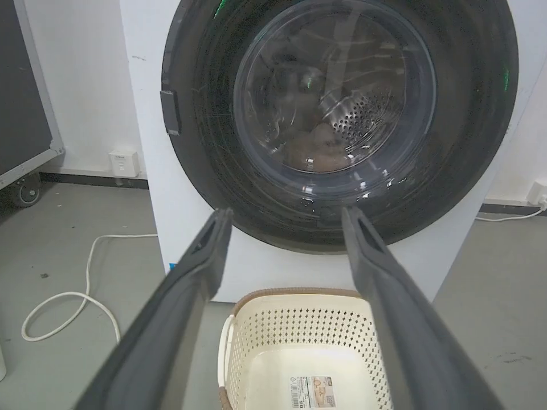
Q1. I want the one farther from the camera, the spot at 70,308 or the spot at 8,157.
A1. The spot at 8,157.

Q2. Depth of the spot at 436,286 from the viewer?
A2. 59.6 cm.

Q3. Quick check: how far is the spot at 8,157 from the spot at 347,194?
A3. 104.8 cm.

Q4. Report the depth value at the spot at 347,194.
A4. 49.5 cm.

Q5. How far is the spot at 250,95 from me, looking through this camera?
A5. 44.4 cm.

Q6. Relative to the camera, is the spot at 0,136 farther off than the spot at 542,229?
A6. No.

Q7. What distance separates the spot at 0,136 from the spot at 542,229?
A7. 192.1 cm.

